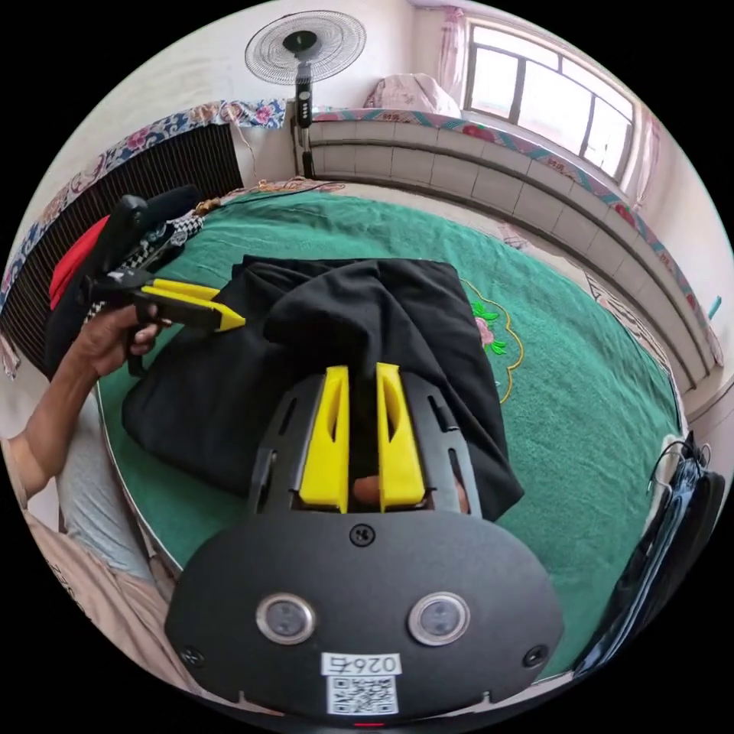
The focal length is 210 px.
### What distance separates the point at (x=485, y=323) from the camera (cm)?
36.2 cm

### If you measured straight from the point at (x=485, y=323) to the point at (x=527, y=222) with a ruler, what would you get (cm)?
141.2 cm

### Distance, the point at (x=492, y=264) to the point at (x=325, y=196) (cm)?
70.3 cm

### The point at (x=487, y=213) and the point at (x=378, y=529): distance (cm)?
177.2 cm

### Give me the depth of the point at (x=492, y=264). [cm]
45.4 cm

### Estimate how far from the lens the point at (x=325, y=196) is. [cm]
69.4 cm

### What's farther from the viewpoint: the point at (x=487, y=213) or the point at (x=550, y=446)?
the point at (x=487, y=213)

